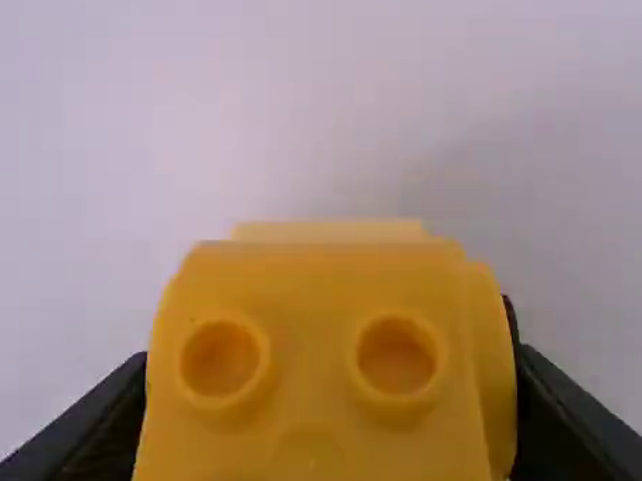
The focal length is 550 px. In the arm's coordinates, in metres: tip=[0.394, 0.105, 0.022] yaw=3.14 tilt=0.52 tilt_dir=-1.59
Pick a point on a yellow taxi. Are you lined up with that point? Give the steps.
Yellow taxi: pixel (304, 460)
Spot straight below the gripper: (337, 380)
Gap right in the picture: about -0.004 m
Gap up in the picture: about 0.002 m
Picture right, in the arm's axes = (cos(yaw), sin(yaw)) = (cos(3.14), sin(3.14)) = (-1.000, 0.002)
Picture up, in the arm's axes = (-sin(yaw), cos(yaw)) = (-0.002, -1.000)
Move = gap right * picture right + gap up * picture up = -0.004 * (-1.000, 0.002) + 0.002 * (-0.002, -1.000) = (0.004, -0.002) m
Goal = tip + move = (0.394, 0.105) + (0.004, -0.002) = (0.398, 0.103) m
Distance to move = sqrt(0.004^2 + (-0.002)^2) = 0.004 m
Lined up (within 0.02 m)? 0.004 < 0.02, so yes
